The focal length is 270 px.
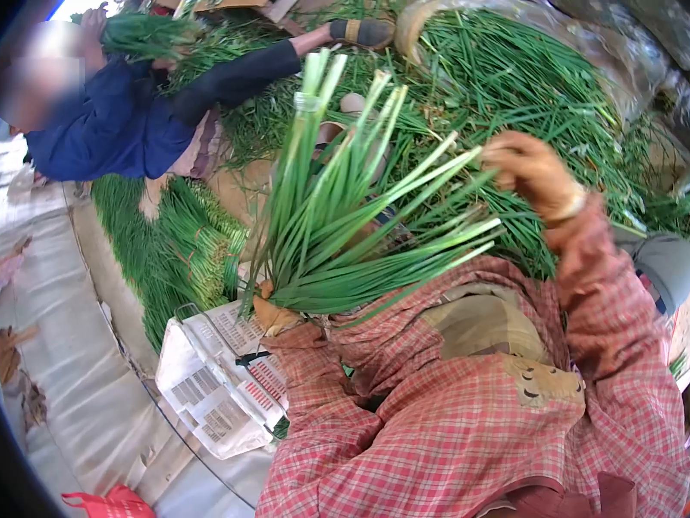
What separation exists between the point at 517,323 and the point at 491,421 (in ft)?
0.47

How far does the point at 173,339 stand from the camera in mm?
698

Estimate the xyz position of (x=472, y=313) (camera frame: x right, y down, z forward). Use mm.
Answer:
(160, 70, 303)

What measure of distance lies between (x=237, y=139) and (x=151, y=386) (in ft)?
4.25

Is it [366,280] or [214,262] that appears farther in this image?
[214,262]

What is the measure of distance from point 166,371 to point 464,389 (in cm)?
108.8

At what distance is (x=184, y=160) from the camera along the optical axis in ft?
2.32

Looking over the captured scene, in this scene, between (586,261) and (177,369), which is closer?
(586,261)

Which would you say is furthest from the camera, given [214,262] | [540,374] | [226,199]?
[226,199]

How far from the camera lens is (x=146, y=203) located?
3.683ft

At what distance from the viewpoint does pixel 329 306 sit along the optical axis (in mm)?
343

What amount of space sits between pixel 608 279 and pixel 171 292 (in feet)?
4.46

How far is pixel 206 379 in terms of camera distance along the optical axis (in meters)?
1.05

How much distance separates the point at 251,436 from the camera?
898mm

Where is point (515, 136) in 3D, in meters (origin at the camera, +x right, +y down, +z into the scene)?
(0.173, -0.130, 0.211)

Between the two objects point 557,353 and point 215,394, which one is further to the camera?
point 215,394

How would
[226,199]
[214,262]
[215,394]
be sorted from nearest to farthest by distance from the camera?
[214,262], [226,199], [215,394]

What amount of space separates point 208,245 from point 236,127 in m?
0.40

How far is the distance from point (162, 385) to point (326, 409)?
1.03 metres

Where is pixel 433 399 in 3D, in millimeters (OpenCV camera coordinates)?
(81, 135, 219)

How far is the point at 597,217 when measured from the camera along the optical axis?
171 mm

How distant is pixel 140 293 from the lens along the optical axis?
116.9 centimetres

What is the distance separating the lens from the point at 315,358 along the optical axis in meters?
0.36
